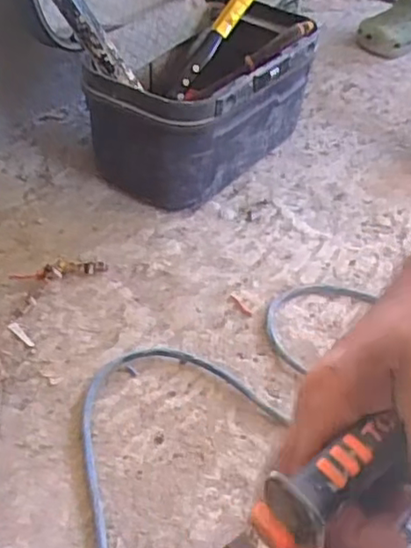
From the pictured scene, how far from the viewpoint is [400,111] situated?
3.452 feet

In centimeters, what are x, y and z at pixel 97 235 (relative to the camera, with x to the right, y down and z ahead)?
(-13.6, -4.9, 79.8)

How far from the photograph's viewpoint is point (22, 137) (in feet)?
3.07

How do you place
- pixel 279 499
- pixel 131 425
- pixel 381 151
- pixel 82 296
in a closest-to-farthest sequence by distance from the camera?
pixel 279 499
pixel 131 425
pixel 82 296
pixel 381 151

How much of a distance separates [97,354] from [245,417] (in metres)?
0.17

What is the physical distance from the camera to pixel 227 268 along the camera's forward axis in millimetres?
776

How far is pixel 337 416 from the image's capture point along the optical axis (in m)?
0.24

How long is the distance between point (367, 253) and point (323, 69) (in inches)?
19.73

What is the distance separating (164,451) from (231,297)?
0.682ft

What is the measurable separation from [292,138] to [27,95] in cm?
40.7

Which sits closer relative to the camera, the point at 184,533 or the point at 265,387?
the point at 184,533

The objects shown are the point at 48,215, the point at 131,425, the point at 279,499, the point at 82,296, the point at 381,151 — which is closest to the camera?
the point at 279,499

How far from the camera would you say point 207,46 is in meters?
0.88

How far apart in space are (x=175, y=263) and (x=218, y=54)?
1.094 feet

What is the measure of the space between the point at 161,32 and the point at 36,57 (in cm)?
19.0

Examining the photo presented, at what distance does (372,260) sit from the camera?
2.623 ft

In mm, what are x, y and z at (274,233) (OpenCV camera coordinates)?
(91, -54, 827)

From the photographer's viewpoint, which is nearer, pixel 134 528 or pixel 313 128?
pixel 134 528

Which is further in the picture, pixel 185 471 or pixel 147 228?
pixel 147 228

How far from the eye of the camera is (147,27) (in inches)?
33.94

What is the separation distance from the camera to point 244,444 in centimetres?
60.7

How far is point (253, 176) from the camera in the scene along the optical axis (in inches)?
35.64

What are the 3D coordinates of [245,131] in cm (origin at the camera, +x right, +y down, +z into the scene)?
(5.2, -18.7, 81.9)
